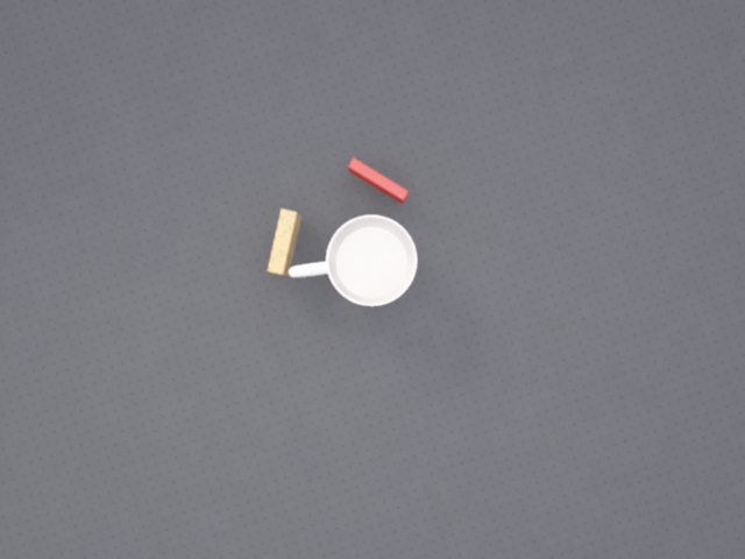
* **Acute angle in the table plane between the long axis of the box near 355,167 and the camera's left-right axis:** 31°
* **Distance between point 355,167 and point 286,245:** 10.3cm
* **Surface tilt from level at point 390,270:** 0°
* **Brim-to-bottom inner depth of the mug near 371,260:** 6.1cm
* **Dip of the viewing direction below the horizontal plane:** 90°
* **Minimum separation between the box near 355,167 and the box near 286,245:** 6.7cm
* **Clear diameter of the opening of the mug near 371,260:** 8.1cm
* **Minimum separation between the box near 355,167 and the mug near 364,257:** 2.8cm
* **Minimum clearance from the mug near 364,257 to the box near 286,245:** 0.5cm
